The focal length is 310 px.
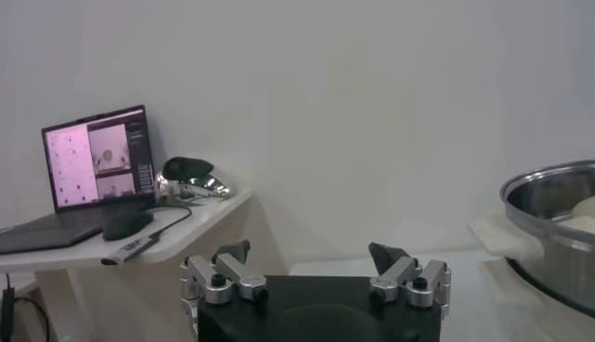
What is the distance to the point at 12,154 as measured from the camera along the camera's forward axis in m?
0.91

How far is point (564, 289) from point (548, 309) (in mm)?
36

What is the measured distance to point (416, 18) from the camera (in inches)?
24.25

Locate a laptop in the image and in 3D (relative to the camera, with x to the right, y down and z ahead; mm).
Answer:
(93, 181), at (-549, 25, 809)

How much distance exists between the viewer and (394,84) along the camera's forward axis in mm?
649

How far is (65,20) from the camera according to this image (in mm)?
789

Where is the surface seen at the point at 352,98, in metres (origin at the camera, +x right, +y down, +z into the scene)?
(0.119, -0.161, 0.674)

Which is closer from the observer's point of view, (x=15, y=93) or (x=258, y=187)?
(x=258, y=187)

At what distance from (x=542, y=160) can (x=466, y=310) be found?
357 mm

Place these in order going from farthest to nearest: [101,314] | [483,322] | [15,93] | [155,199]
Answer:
1. [101,314]
2. [15,93]
3. [155,199]
4. [483,322]

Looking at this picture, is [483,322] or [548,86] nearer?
[483,322]

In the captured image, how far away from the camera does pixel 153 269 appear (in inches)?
34.47

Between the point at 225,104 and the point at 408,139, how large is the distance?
0.43 m

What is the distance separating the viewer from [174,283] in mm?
870

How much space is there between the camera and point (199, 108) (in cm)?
75.5

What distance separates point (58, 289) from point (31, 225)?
0.34 meters

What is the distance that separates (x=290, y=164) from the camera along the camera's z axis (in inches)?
28.89

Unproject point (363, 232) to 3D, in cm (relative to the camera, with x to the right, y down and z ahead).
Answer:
(15.3, 14.4, 73.0)
